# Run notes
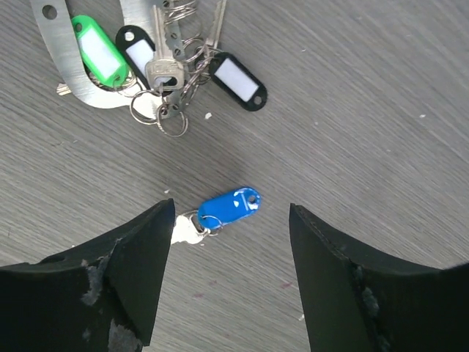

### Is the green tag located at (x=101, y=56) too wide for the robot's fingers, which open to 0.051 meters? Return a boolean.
false

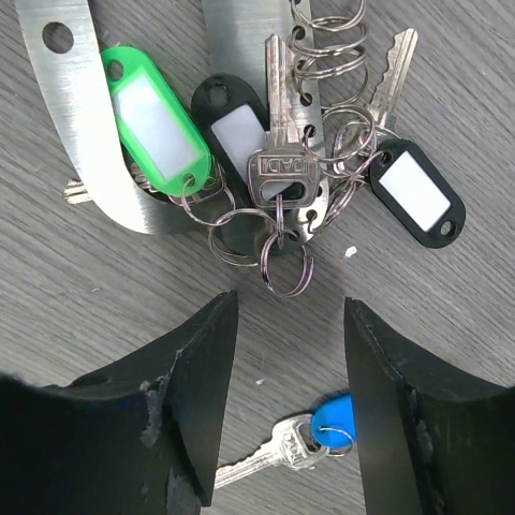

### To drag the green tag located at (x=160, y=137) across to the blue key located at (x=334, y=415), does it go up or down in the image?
down

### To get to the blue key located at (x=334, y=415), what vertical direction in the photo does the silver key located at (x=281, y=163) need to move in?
down

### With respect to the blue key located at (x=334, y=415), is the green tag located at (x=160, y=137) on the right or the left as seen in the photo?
left

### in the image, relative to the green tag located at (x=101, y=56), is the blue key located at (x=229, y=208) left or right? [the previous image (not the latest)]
right

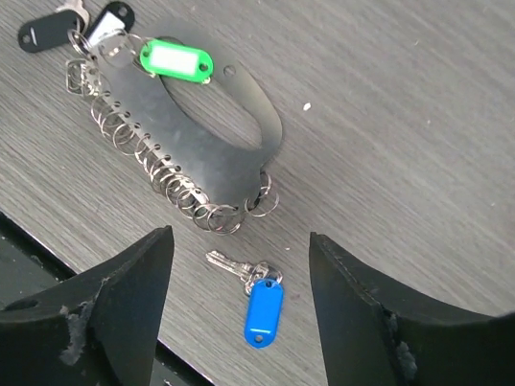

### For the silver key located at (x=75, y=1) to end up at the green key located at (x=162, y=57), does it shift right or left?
right

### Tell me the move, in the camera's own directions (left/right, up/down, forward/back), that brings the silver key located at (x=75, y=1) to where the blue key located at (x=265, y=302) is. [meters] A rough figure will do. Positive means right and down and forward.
(+0.13, +0.21, -0.01)

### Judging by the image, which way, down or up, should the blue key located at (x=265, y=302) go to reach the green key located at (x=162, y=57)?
up

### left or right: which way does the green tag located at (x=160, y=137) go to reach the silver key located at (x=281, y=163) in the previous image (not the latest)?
right

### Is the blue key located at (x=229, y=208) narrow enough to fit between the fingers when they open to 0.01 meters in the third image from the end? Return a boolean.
false

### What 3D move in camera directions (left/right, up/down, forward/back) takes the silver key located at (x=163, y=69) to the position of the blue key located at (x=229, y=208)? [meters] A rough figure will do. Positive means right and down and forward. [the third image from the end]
(+0.04, +0.09, +0.02)

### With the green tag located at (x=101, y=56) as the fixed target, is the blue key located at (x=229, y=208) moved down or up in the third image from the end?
up

